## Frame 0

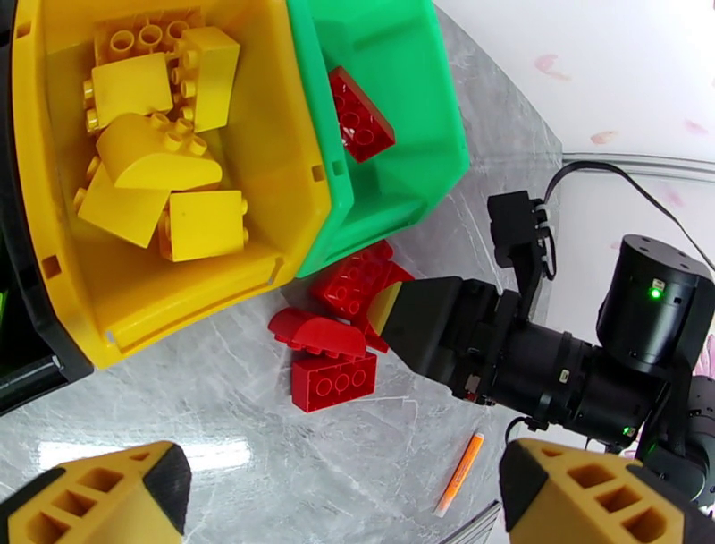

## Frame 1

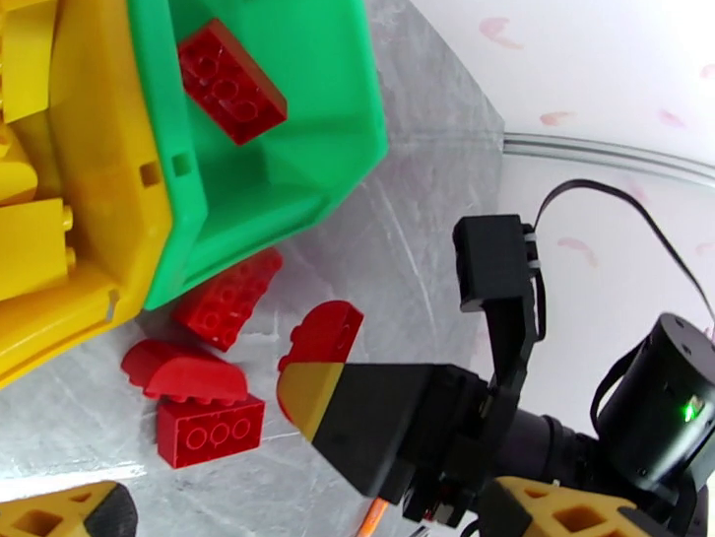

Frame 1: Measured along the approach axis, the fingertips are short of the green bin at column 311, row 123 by 6.5 in.
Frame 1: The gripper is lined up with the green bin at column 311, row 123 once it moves 0.0 in to the left and 2.9 in up.
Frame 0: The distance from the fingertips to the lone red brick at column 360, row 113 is 8.1 in.
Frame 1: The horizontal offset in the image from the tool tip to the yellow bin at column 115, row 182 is 2.4 in to the left.
